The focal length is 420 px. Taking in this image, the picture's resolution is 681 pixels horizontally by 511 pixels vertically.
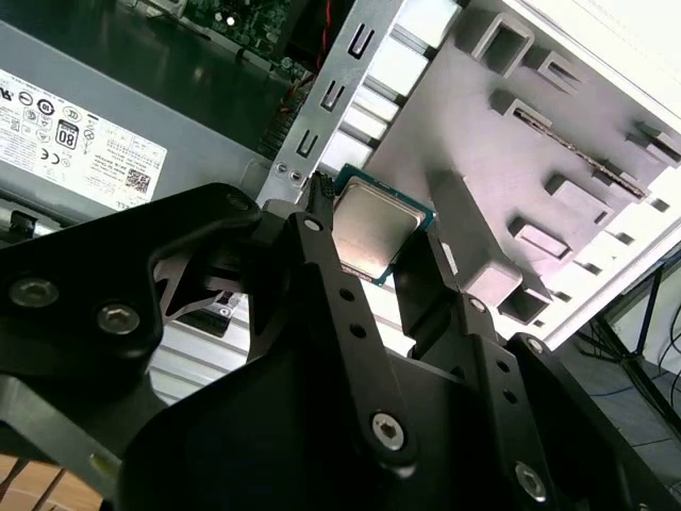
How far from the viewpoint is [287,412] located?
6.8cm

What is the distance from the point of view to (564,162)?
34.8cm

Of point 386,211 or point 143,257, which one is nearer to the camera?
point 143,257

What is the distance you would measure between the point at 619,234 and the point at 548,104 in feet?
0.515

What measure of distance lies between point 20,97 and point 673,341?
1.820m

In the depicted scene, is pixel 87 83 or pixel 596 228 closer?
pixel 87 83

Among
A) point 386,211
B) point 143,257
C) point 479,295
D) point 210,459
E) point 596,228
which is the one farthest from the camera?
point 596,228

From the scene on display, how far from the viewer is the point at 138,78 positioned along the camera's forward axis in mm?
189

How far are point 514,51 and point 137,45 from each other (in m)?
0.227

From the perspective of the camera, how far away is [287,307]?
9.8cm

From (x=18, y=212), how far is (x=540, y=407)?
0.763ft

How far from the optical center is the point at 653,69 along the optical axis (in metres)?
0.311

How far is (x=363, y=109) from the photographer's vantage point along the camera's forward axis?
1.099ft

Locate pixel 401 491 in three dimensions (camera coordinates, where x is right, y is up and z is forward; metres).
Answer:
(0.009, -0.036, 0.062)

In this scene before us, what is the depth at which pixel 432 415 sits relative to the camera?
7.9cm

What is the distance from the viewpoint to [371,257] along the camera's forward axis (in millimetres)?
159

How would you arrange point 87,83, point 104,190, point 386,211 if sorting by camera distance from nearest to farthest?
1. point 386,211
2. point 87,83
3. point 104,190

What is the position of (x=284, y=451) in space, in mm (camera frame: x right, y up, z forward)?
(-8, -29, 62)

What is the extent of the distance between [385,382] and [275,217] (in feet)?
0.212

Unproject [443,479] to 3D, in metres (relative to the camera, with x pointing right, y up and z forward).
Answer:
(0.017, -0.037, 0.068)

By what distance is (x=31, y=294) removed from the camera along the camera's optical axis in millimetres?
64

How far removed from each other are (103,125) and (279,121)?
9.0 cm

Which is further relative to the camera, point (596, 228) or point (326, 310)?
point (596, 228)
